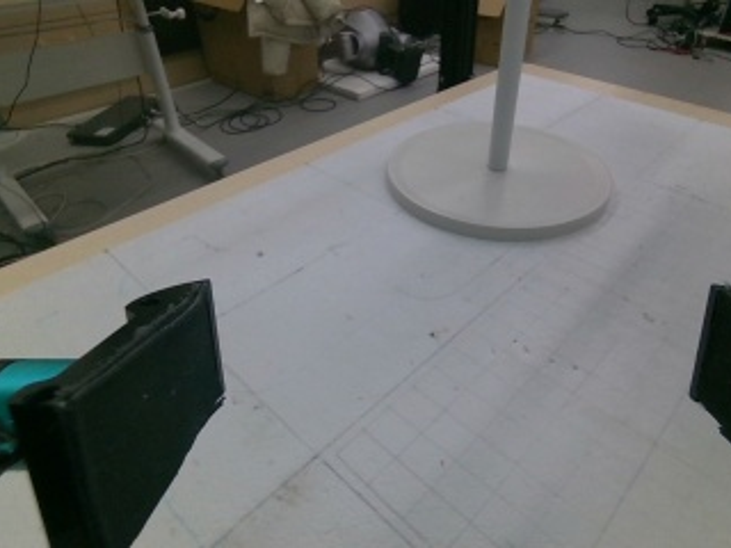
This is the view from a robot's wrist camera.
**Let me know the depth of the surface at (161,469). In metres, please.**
0.07 metres

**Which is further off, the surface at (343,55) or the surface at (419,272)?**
The surface at (343,55)

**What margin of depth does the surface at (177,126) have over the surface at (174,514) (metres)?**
1.74 metres

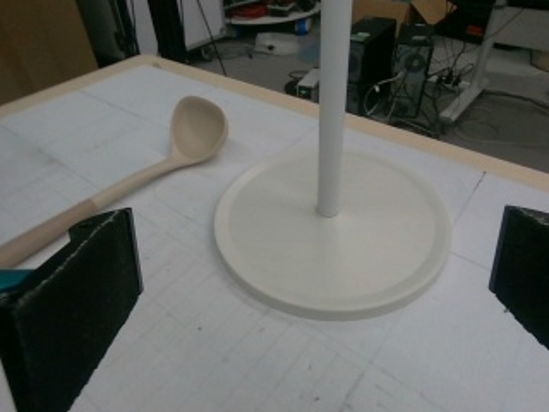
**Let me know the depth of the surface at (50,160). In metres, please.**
0.45 metres

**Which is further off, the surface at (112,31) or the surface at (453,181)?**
The surface at (112,31)

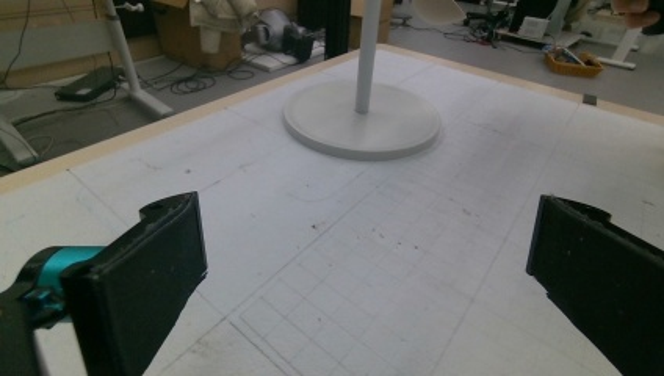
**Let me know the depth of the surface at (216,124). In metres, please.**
0.44 metres

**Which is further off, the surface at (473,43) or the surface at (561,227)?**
The surface at (473,43)

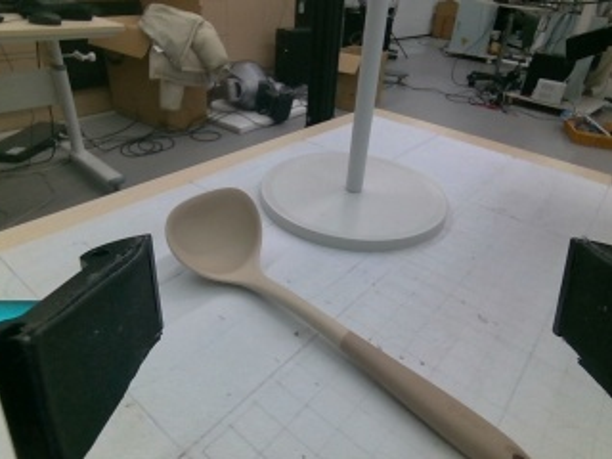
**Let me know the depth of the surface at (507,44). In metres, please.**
3.50 metres

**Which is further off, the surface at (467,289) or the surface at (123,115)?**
The surface at (123,115)

